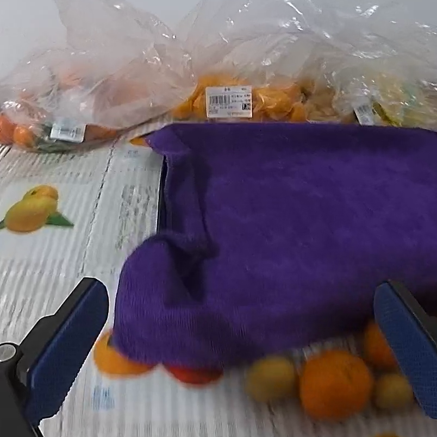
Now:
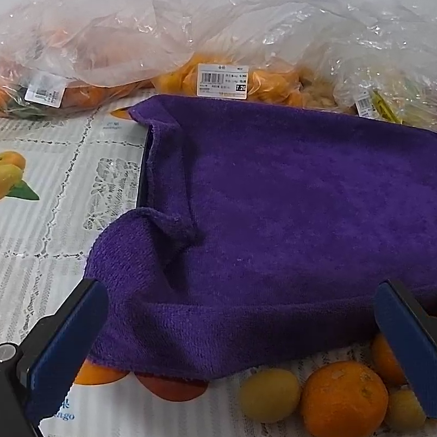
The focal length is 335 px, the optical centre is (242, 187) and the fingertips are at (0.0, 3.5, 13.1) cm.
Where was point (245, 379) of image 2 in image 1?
[252, 367]
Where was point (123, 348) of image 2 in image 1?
[152, 346]
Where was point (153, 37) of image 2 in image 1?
[158, 75]
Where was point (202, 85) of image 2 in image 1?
[211, 107]
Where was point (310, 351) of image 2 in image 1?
[310, 340]
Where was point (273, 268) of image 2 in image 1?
[278, 272]
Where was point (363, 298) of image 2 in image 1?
[361, 294]
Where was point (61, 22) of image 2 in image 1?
[75, 68]
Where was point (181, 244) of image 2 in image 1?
[197, 257]
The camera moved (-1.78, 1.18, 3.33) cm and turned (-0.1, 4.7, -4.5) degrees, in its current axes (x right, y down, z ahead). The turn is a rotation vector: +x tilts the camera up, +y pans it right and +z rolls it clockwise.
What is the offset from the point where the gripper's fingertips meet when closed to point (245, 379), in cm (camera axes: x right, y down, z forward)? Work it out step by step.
In image 1: (252, 367)
Lens distortion: noticeable, but triangulation still works here
Corrected for the turn = (252, 367) rotated by (0.1, -4.7, 4.5) degrees = (210, 366)
Disparity in x = 210 - 245 = -35 px
Pixels from centre = 210 - 242 = -32 px
Depth = (focal length * move right - pixels from centre * move ahead) / disparity = (335 * (-1.78) - (-32) * 3.33) / (-35) = (-596.3 - (-106.56)) / (-35) = -489.74 / (-35) = 14.0 cm
Right of the camera ≈ 0.1 cm
Down from the camera ≈ 9.1 cm
Offset = (right, down, depth) - fingertips = (0.1, 9.1, 14.0) - (0.0, 3.5, 13.1) = (0.1, 5.6, 0.9) cm
Between the fingers? no
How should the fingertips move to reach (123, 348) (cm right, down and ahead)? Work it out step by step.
In image 1: (152, 346)
Lens distortion: too large to triangulate
Estimated depth ≈ 13.7 cm
Right of the camera ≈ -5.6 cm
Down from the camera ≈ 7.5 cm
Offset = (right, down, depth) - fingertips = (-5.6, 7.5, 13.7) - (0.0, 3.5, 13.1) = (-5.6, 4.0, 0.6) cm
Between the fingers? no
